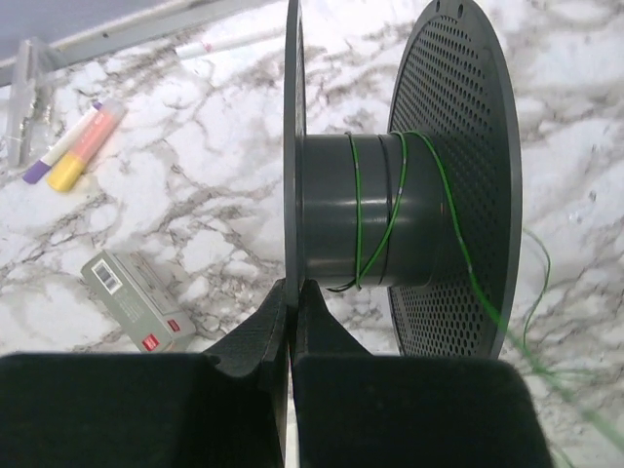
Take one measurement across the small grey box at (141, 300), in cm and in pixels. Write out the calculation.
Physical size ≈ 5.8 cm
Opposite edges: (116, 320), (163, 284)
Size in the image = √((163 − 116)² + (320 − 284)²) = 59 px
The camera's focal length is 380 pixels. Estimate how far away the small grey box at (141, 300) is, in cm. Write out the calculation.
Depth = focal length × physical size ÷ size in the image = 380 × 5.8 ÷ 59 = 37.4 cm
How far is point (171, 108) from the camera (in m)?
0.422
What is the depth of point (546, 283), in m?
0.353
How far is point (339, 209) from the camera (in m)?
0.163
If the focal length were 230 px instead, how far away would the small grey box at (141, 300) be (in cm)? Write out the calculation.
Depth = focal length × physical size ÷ size in the image = 230 × 5.8 ÷ 59 = 22.6 cm
